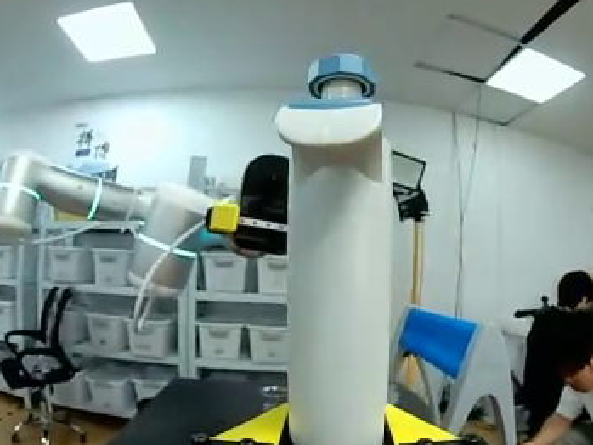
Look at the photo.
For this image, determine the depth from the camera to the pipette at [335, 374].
About 7.4cm

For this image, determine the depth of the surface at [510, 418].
About 29.9cm

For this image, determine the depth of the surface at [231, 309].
About 243.4cm

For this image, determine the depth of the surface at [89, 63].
About 236.6cm

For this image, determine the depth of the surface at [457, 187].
About 283.1cm

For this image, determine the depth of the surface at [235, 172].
About 276.4cm

